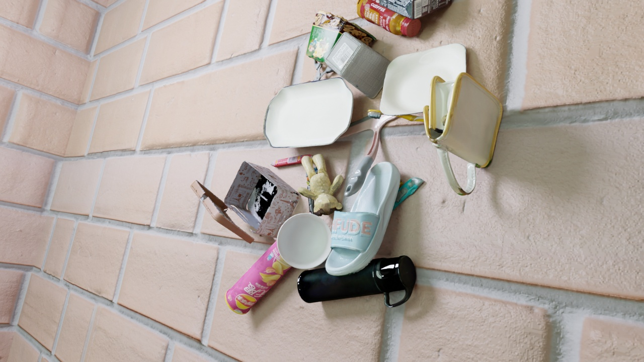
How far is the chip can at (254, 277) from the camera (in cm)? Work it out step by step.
Opposite edges: (281, 256), (229, 308)
Physical span parallel to the image plane ≈ 17.0 cm
Apparent span = √((281 − 229)² + (308 − 256)²) = 74 px
Focal length ≈ 460 px
Distance from the camera = focal length × physical span / apparent span = 460 × 17.0 / 74 = 105.7 cm
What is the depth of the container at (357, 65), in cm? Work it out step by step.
Opposite edges: (332, 47), (383, 82)
Physical span parallel to the image plane ≈ 13.3 cm
Apparent span = √((383 − 332)² + (82 − 47)²) = 62 px
Distance from the camera = focal length × physical span / apparent span = 460 × 13.3 / 62 = 98.7 cm
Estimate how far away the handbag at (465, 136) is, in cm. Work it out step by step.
Opposite edges: (477, 81), (452, 189)
Physical span parallel to the image plane ≈ 18.3 cm
Apparent span = √((477 − 452)² + (189 − 81)²) = 111 px
Distance from the camera = focal length × physical span / apparent span = 460 × 18.3 / 111 = 75.8 cm
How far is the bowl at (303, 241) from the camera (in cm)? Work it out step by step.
Opposite edges: (303, 212), (303, 269)
Physical span parallel to the image plane ≈ 12.3 cm
Apparent span = 269 − 212 = 57 px
Distance from the camera = focal length × physical span / apparent span = 460 × 12.3 / 57 = 99.3 cm
